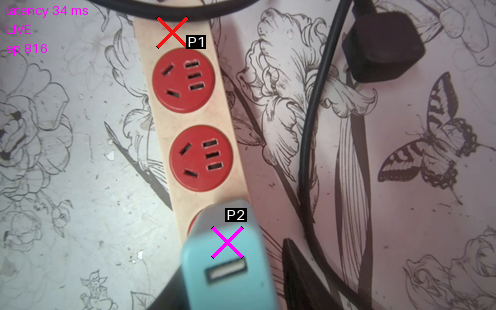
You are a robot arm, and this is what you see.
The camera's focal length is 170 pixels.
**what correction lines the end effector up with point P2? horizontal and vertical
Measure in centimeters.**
Needs 0.6 cm left and 3.7 cm up to point at point P2.

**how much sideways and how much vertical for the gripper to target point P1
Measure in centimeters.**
The offset is 4.4 cm left and 10.1 cm up.

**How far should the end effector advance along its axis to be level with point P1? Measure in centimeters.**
Roughly 6.2 cm.

